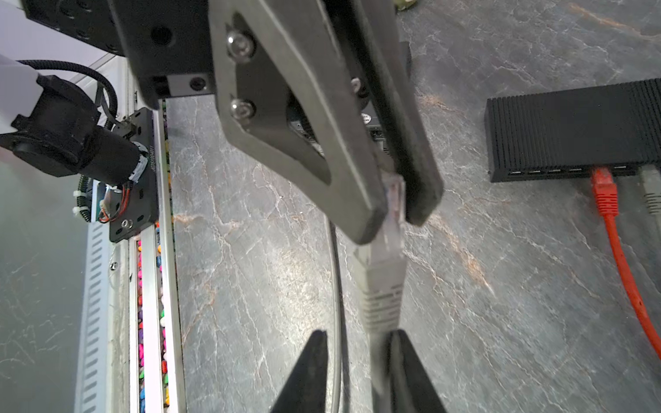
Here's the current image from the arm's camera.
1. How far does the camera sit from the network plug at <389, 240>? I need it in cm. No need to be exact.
8 centimeters
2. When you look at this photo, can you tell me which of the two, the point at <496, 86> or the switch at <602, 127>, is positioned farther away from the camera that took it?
the point at <496, 86>
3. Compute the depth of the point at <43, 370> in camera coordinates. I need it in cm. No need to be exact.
40 centimeters
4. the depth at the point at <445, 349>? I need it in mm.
233 millimeters
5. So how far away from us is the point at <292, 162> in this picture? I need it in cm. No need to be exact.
9 centimeters
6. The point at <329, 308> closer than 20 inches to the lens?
yes
